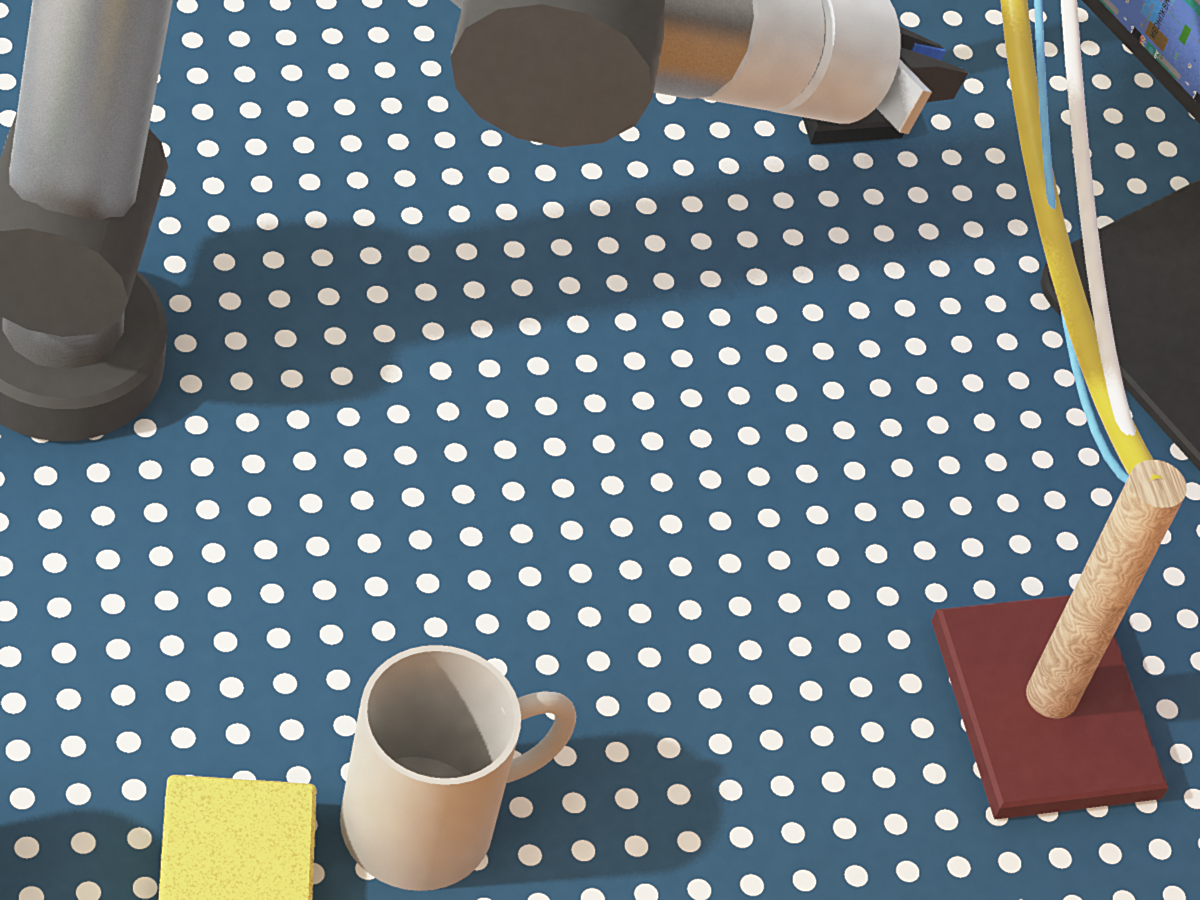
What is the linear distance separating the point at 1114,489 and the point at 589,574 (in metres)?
0.288

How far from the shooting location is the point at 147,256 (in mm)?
1759

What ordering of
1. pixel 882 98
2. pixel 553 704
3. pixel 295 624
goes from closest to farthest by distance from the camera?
pixel 882 98 → pixel 553 704 → pixel 295 624

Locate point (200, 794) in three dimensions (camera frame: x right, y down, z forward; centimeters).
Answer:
(-18.3, 15.7, 154.8)

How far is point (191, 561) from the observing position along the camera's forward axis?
1654 mm

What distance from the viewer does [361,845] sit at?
5.113 ft

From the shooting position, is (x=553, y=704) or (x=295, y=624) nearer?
(x=553, y=704)

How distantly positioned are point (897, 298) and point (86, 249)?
1.545 ft

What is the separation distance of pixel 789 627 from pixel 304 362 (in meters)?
0.283

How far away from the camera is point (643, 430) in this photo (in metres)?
1.743

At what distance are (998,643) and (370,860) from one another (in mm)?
339

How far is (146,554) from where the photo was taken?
65.07 inches

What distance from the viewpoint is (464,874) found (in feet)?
5.162

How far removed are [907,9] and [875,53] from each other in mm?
573

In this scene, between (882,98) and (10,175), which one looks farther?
(10,175)

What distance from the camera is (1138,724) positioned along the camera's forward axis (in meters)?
1.666

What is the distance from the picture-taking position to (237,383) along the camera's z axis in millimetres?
1721

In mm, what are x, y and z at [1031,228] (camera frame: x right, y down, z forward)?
(237, -122, 1864)

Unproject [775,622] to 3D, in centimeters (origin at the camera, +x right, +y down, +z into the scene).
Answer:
(8.7, 8.6, 168.6)

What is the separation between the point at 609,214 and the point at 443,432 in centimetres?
17.6

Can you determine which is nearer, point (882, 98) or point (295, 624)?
point (882, 98)

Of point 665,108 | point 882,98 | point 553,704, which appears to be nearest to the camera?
point 882,98

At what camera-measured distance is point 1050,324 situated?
1.826m
